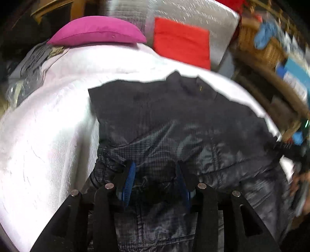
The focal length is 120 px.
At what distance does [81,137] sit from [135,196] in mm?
122

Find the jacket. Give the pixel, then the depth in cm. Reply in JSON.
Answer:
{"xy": [174, 120], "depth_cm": 19.9}

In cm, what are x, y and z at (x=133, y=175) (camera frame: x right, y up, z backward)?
(-1.9, -3.7, -10.0)

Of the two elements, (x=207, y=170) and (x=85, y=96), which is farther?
(x=85, y=96)

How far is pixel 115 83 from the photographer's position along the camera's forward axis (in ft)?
0.760

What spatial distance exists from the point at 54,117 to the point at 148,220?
25.0 cm

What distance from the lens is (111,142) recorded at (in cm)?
14.5

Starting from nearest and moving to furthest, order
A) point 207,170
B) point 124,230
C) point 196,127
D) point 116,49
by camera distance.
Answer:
point 124,230, point 207,170, point 196,127, point 116,49

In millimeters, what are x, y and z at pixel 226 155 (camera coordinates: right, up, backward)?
(124, -39, -180)

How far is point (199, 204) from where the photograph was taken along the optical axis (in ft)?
0.209

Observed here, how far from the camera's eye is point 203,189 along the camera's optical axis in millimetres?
71

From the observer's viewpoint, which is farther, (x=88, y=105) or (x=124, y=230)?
(x=88, y=105)

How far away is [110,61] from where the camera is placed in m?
0.343

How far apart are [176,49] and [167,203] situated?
724mm

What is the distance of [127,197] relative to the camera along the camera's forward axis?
7.7cm

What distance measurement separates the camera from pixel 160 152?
0.520ft

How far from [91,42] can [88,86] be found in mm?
248

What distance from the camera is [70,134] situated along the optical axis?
163 millimetres
